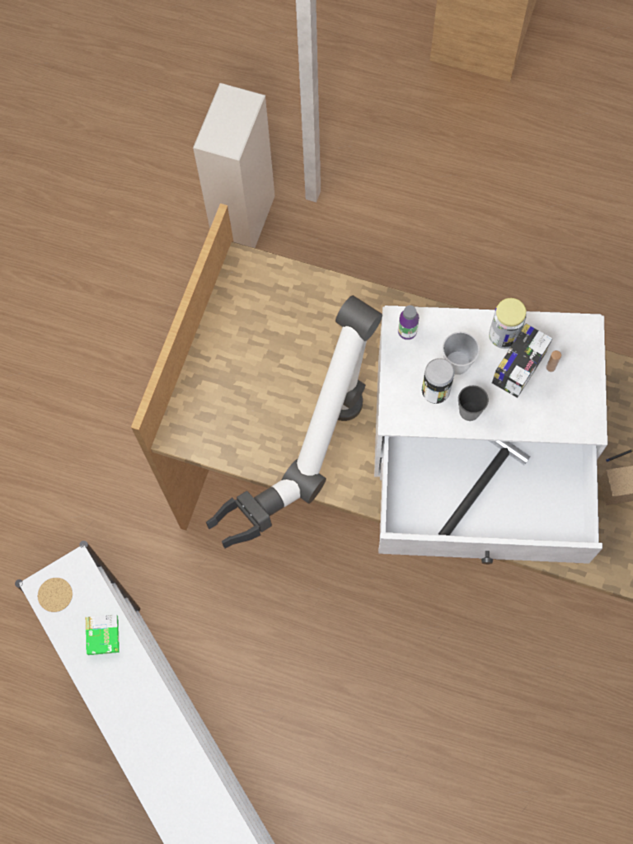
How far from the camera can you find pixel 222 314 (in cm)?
323.5

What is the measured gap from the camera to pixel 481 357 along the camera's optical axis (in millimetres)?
2825

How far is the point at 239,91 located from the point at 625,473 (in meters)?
1.653

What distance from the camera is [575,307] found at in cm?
411.0

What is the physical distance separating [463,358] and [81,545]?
1.032 m

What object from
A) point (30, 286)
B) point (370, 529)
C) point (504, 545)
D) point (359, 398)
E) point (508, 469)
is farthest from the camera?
point (30, 286)

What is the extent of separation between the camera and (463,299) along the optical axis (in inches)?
162.43

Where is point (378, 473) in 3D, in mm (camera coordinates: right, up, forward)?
(156, -129, 3073)

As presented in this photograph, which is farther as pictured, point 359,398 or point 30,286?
point 30,286

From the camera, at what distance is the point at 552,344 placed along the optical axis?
2.833 meters

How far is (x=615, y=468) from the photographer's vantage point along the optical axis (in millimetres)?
2992

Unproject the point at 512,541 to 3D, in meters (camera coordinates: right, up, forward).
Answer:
(0.431, -0.262, 2.693)

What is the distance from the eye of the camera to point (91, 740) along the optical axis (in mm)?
3668

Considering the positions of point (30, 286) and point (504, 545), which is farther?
point (30, 286)

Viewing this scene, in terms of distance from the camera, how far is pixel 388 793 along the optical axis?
3605 mm

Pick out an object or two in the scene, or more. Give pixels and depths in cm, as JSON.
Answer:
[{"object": "box", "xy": [521, 360], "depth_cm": 272.9}, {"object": "bottle", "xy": [408, 323], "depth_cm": 276.3}]

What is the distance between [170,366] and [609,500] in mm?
1135

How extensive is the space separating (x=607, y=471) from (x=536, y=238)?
1.421 m
